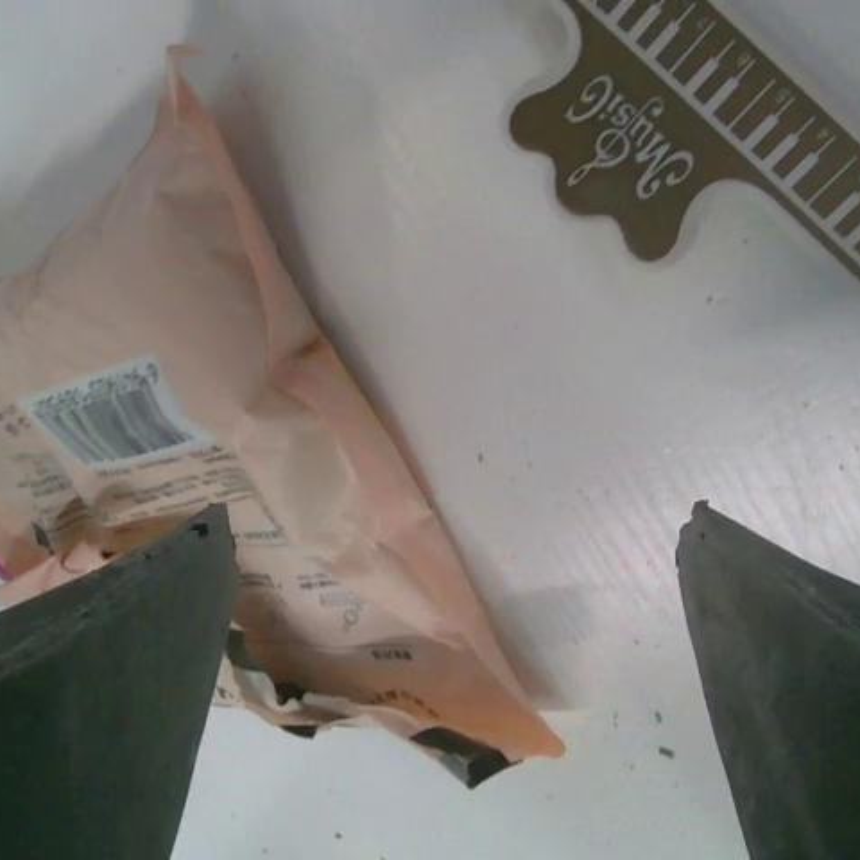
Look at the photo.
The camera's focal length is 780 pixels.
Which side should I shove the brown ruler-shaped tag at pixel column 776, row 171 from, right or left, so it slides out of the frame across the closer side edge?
Left

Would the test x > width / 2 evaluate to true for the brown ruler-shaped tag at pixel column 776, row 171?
Yes

